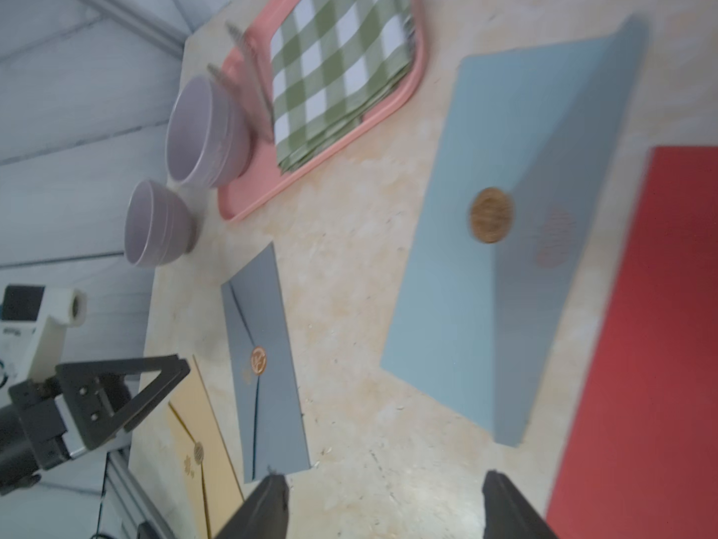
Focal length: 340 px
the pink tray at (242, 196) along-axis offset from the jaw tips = 13.6 in
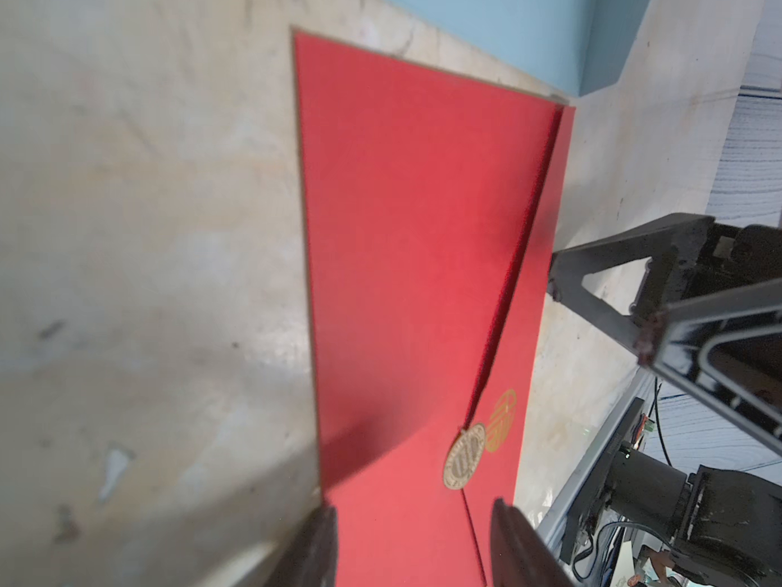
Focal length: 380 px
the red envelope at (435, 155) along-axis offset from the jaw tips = 1.1 in
